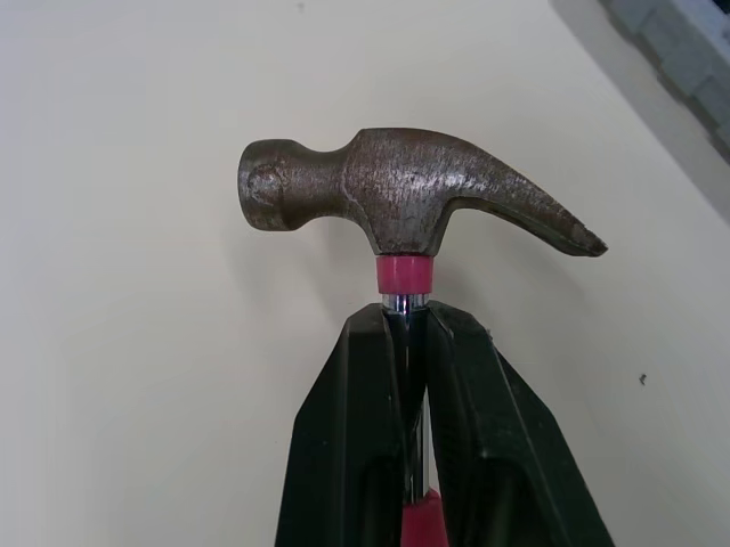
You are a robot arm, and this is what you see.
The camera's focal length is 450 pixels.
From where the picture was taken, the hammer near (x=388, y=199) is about 9.2 centimeters away.
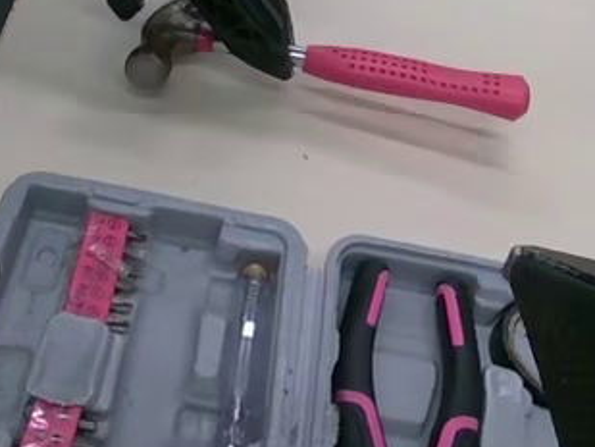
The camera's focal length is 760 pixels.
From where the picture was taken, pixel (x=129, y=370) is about 26.4 centimeters away.
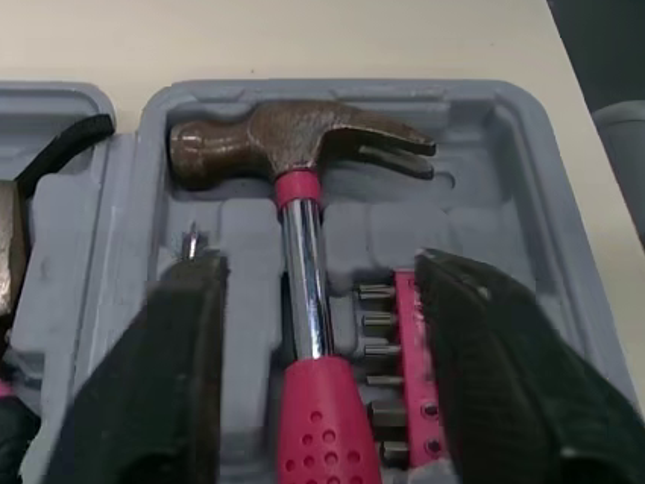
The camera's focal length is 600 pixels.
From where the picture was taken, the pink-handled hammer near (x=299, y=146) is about 16.7 centimeters away.
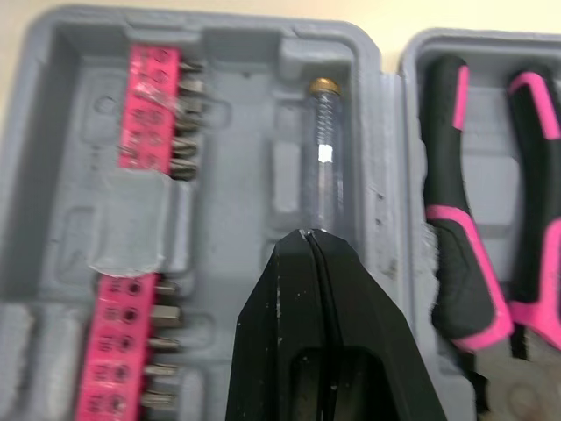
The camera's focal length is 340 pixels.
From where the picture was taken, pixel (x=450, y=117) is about 11.3 centimeters away.
